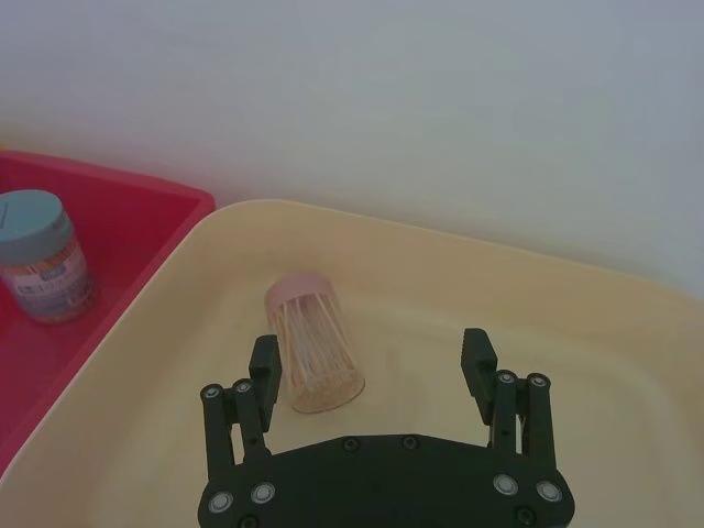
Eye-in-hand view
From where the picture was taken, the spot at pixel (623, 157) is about 26.5 cm away.
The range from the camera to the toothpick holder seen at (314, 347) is 26.3 cm.
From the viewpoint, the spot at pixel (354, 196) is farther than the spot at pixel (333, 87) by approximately 5.3 cm.
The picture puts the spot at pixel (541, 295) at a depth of 31.1 cm.
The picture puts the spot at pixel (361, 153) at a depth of 31.7 cm.
